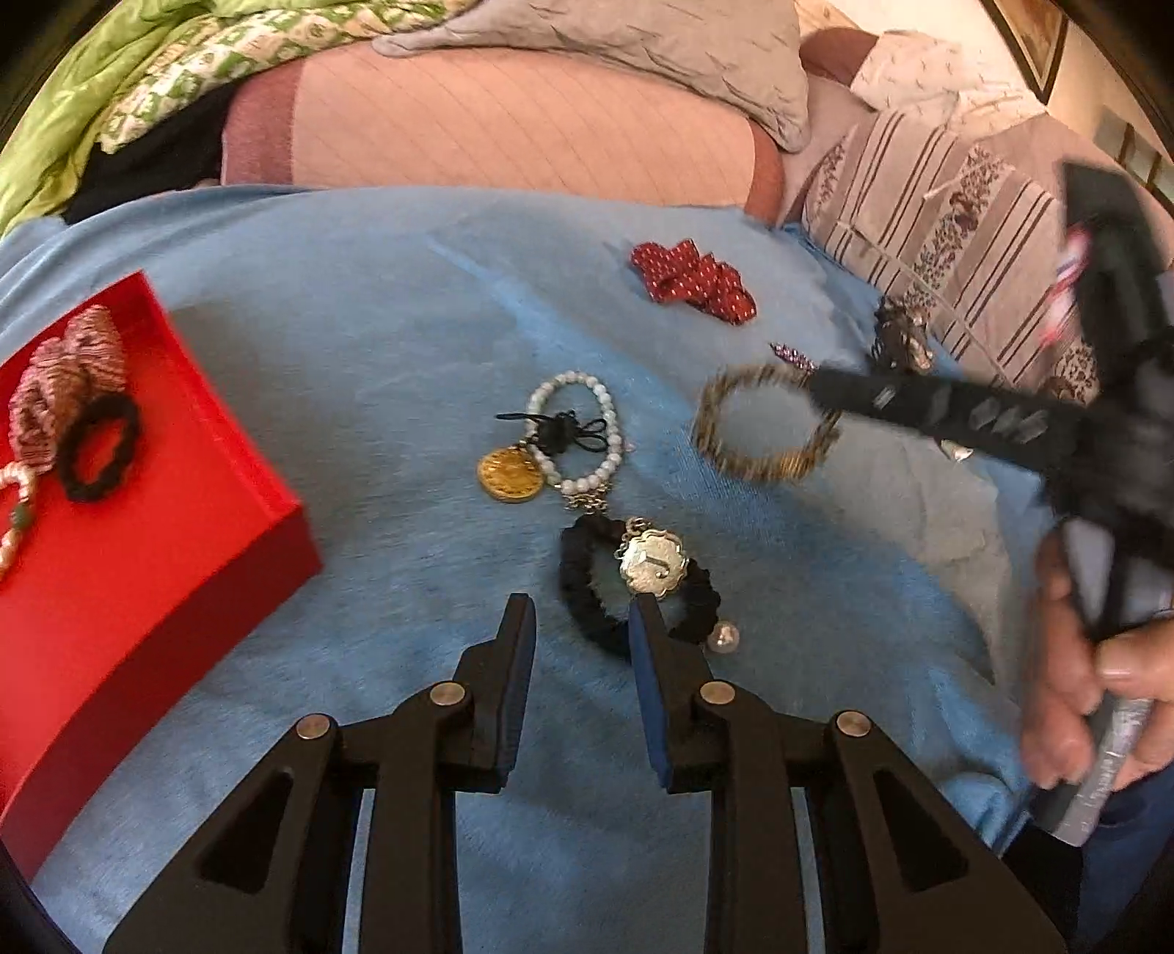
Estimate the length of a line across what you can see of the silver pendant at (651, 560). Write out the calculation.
Real size ≈ 2.5 cm
Endpoints: (618, 549), (687, 573)
Apparent size = √((687 − 618)² + (573 − 549)²) = 73 px
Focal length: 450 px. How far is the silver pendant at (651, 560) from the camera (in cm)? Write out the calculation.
Distance from the camera = focal length × real size ÷ apparent size = 450 × 2.5 ÷ 73 = 15.4 cm
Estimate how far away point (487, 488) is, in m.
0.165
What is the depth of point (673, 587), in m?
0.151
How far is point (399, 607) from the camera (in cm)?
13.0
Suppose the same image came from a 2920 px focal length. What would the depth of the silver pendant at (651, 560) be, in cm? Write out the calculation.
Distance from the camera = focal length × real size ÷ apparent size = 2920 × 2.5 ÷ 73 = 100.0 cm
